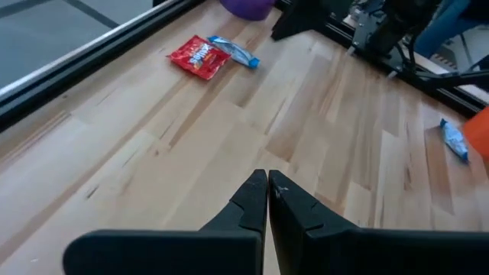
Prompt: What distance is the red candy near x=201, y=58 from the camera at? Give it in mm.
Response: 374 millimeters

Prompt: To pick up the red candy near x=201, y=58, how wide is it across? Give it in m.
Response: 0.068 meters

